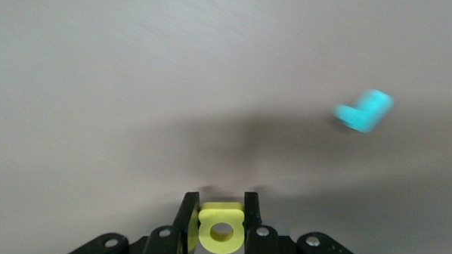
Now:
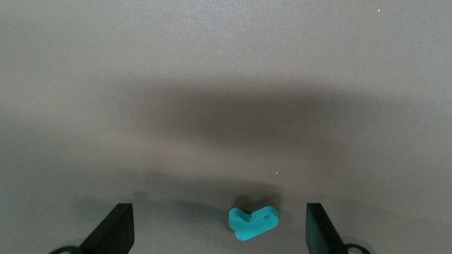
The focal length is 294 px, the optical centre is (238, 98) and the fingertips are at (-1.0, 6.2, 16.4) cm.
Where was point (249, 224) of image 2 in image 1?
[363, 111]
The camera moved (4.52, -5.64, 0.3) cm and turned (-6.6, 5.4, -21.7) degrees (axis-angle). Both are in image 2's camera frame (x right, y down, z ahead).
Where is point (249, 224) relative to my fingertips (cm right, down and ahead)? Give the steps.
In image 1: (363, 111)
Lens distortion: small
Without the rotation = (363, 111) rotated by (6.6, -5.4, 21.7) degrees = (325, 116)
Shift in y = 116 − 224 = -108 px
Pixels from centre = 116 − 98 = 18 px
Depth = (focal length × move down − pixels from centre × move ahead) ÷ shift = (294 × (-5.64) − 18 × 0.3) ÷ (-108) = (-1658.16 − 5.4) ÷ (-108) = -1663.56 ÷ (-108) = 15.4 cm
Right of the camera = (x − centre x) × depth ÷ focal length = (249 − 238) × 15.4 ÷ 294 = 0.6 cm
Down from the camera = (y − centre y) × depth ÷ focal length = (224 − 98) × 15.4 ÷ 294 = 6.6 cm
Offset = (right, down, depth) − fingertips = (0.6, 6.6, 15.4) − (-1.0, 6.2, 16.4) = (1.6, 0.4, -1.0) cm
Between the fingers? yes
